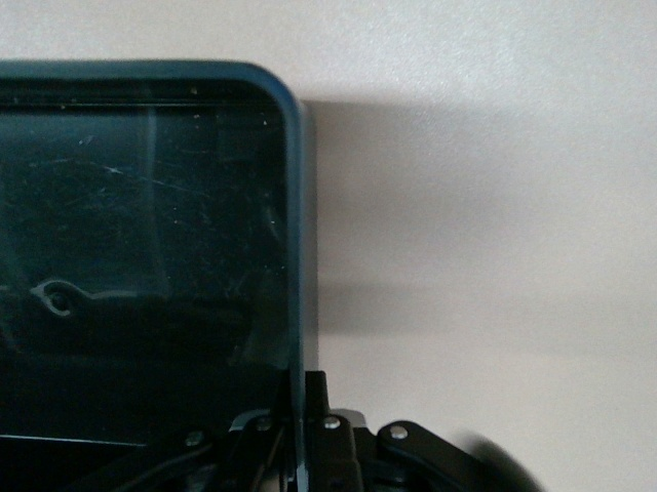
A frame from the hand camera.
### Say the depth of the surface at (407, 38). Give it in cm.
Approximately 17.1 cm

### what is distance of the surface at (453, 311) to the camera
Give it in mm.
Approximately 215 mm

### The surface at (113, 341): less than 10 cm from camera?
No

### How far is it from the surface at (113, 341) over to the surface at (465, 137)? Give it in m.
Approximately 0.221 m

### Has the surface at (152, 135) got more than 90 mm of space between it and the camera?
Yes

